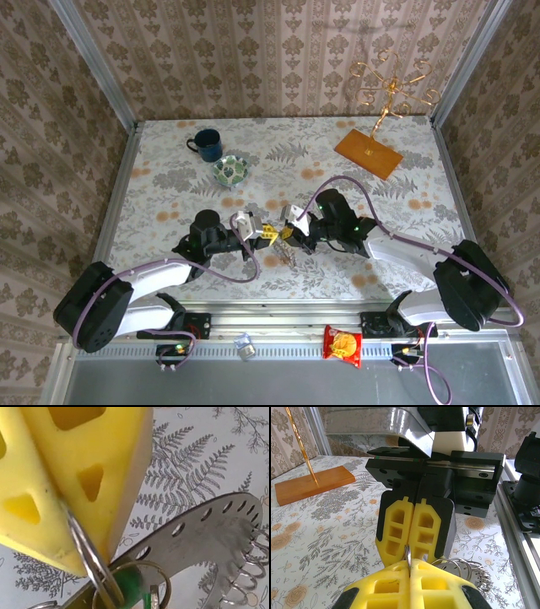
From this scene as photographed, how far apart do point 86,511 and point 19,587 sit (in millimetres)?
187

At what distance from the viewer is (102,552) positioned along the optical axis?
6.4 cm

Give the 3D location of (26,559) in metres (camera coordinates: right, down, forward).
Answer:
(-0.073, 0.035, 0.238)

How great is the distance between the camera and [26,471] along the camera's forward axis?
58 millimetres

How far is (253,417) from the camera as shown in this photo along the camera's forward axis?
0.284 metres

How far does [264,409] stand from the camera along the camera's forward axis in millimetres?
289

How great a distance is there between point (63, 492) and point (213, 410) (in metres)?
0.259

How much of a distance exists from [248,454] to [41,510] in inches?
9.30

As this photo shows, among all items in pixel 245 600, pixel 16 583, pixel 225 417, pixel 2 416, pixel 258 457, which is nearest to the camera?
pixel 2 416

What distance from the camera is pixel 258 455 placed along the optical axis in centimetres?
26.5

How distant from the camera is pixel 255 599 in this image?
0.210 m

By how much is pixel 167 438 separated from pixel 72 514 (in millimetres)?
233

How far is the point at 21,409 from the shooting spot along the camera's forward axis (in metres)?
0.059

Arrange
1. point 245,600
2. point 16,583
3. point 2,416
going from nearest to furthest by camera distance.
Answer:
point 2,416 < point 245,600 < point 16,583

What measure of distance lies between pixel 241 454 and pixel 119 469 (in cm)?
22.5

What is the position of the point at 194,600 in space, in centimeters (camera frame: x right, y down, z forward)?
(3.7, 5.7, 21.3)

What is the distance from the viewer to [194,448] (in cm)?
27.3

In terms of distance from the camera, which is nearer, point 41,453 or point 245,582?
point 41,453

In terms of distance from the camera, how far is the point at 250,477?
255mm

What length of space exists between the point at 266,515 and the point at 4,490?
21.3cm

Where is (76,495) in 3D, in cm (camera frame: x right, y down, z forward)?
(-1.0, -0.2, 6.1)

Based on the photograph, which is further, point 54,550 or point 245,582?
point 245,582

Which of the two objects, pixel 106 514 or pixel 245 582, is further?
pixel 245 582
